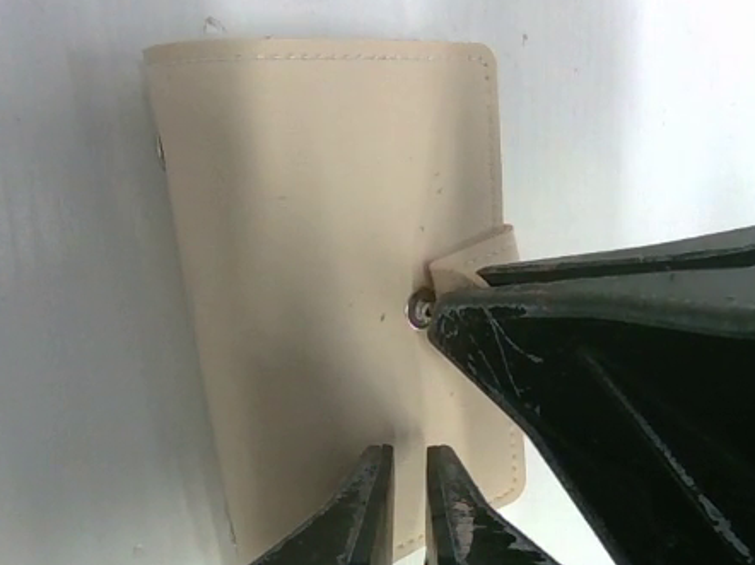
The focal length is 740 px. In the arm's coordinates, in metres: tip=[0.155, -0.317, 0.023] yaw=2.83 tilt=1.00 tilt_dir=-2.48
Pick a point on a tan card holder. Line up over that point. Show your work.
Tan card holder: at (321, 250)
Going straight down, the gripper lands at: (406, 462)
Gap right in the picture ≈ -0.020 m
Gap up in the picture ≈ 0.042 m
Picture right, in the arm's axes = (cos(yaw), sin(yaw)) = (cos(2.83), sin(2.83)) = (-0.952, 0.307)
Picture up, in the arm's axes = (-sin(yaw), cos(yaw)) = (-0.307, -0.952)
Move = gap right × picture right + gap up × picture up = -0.020 × (-0.952, 0.307) + 0.042 × (-0.307, -0.952) = (0.006, -0.046) m
Goal = tip + move = (0.155, -0.317) + (0.006, -0.046) = (0.161, -0.363) m
Distance to move = √(0.006² + (-0.046)²) = 0.046 m
Already lined up (within 0.02 m)? 0.046 ≥ 0.02, so no
